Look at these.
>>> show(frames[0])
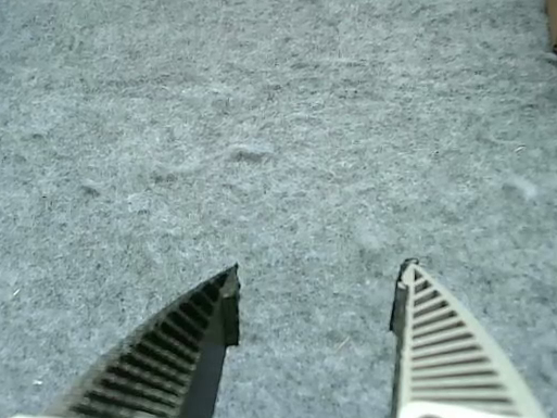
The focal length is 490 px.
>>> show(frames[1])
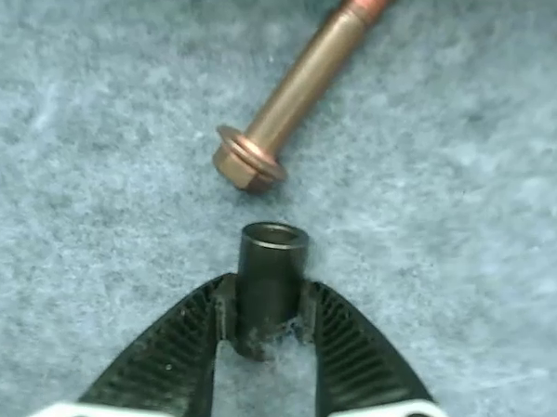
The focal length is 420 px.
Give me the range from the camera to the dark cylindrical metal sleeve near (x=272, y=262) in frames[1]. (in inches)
Around 4 inches

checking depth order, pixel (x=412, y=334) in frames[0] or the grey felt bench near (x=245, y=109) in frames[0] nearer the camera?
Pixel (x=412, y=334) in frames[0]

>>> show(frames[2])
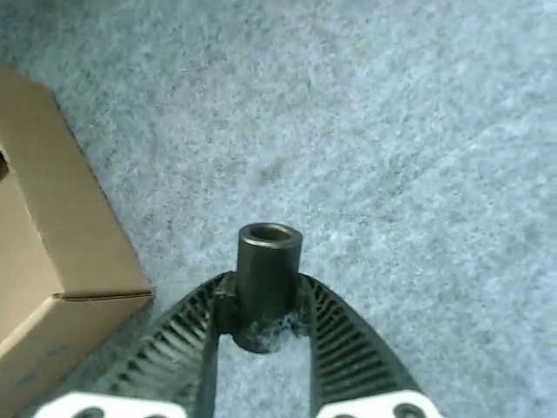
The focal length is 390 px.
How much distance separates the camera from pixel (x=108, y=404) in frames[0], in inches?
Around 3 inches

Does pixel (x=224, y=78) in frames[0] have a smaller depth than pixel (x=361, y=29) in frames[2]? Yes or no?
No

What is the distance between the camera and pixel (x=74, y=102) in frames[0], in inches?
Around 8 inches

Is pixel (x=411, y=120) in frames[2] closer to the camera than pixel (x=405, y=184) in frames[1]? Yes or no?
No

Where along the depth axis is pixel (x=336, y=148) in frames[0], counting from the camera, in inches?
Around 7 inches

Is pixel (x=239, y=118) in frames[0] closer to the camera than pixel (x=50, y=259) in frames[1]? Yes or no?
No

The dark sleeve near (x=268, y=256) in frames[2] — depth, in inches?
Around 4 inches

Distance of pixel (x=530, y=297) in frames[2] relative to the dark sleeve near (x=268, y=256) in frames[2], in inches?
Around 4 inches

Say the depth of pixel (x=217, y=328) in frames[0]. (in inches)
Around 4 inches

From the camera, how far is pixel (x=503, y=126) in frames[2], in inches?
Around 5 inches

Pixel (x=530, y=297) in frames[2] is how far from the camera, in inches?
Around 5 inches

